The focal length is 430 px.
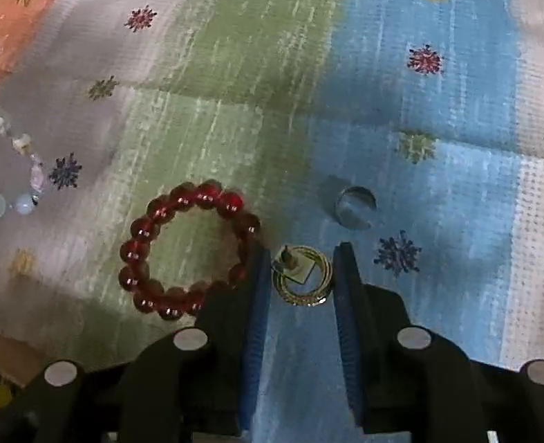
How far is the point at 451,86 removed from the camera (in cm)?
22.0

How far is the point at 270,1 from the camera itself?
10.01 inches

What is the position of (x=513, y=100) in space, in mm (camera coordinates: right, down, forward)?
(142, -68, 213)

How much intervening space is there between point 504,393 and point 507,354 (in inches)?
5.09

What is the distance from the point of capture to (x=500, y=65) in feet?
0.722

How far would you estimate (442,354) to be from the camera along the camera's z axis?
0.075 meters

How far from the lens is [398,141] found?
21.4 cm

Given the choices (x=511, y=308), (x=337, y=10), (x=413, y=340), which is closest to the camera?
(x=413, y=340)

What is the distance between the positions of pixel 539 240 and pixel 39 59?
340 mm

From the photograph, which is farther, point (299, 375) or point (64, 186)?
point (64, 186)

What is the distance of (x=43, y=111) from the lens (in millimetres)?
243

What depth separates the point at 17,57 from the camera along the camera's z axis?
26.2 centimetres

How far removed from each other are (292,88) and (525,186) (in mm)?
142

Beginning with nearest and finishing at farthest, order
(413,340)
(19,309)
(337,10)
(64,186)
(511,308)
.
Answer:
(413,340)
(511,308)
(19,309)
(64,186)
(337,10)

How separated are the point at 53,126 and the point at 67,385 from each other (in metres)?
0.215

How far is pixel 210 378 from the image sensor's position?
3.07 inches

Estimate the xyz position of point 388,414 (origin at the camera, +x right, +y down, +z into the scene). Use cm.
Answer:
(2.0, 3.6, 7.1)

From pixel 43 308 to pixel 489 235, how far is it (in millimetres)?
237

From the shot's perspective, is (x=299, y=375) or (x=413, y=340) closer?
(x=413, y=340)

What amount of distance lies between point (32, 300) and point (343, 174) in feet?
0.601

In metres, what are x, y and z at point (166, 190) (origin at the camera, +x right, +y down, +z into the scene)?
(-0.056, -0.015, 0.222)

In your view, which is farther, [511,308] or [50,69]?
[50,69]

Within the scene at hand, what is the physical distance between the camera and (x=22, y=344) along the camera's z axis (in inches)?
7.78
